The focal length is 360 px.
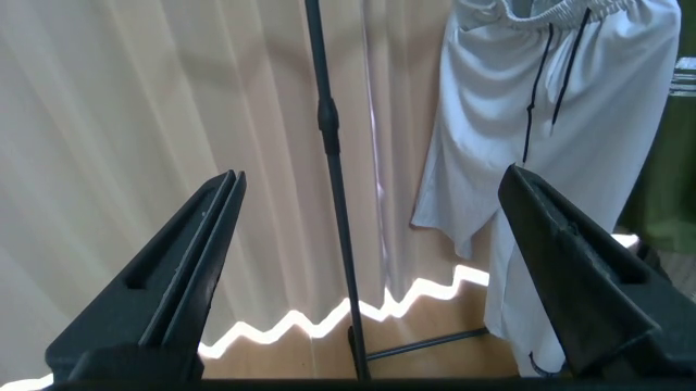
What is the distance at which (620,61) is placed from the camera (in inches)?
16.23

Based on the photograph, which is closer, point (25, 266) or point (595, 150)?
point (595, 150)

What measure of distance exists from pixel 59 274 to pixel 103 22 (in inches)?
24.69

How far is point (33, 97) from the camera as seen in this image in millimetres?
643

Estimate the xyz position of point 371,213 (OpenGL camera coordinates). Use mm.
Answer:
(67, -51, -909)

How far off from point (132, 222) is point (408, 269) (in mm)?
743

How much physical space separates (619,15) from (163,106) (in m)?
0.737

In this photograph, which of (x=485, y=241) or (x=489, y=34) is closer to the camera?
(x=489, y=34)

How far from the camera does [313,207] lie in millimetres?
884

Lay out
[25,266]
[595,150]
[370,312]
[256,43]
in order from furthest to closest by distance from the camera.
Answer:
[370,312] → [25,266] → [256,43] → [595,150]

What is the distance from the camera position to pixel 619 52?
1.342 ft

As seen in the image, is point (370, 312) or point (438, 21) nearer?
point (438, 21)

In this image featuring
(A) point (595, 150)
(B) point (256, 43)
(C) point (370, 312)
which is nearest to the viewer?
(A) point (595, 150)

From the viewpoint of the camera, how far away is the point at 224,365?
1006mm

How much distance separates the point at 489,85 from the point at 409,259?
572 millimetres

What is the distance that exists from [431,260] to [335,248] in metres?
0.310

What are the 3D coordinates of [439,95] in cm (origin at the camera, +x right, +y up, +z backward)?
(18.9, 19.7, -70.4)

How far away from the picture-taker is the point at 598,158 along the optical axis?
19.28 inches

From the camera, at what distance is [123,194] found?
2.546 ft

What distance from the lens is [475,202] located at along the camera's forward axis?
73.6cm

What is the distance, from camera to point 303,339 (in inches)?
41.26

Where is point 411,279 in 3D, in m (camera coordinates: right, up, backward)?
(0.204, -0.265, -1.086)

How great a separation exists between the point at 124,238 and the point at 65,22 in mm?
470
